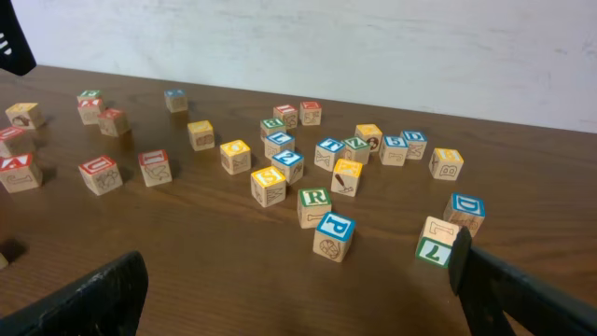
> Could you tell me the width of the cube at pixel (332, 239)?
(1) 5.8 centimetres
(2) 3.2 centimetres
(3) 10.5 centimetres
2
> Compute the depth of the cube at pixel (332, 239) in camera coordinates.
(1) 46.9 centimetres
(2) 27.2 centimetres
2
